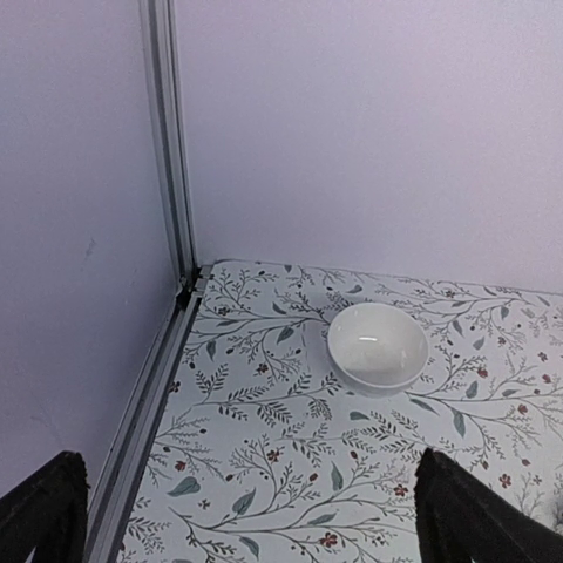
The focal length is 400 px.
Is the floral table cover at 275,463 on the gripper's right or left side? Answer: Right, that's it.
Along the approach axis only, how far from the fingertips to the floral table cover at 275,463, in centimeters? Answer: Roughly 20 centimeters ahead of the tips.
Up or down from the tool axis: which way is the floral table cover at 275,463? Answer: Go down.
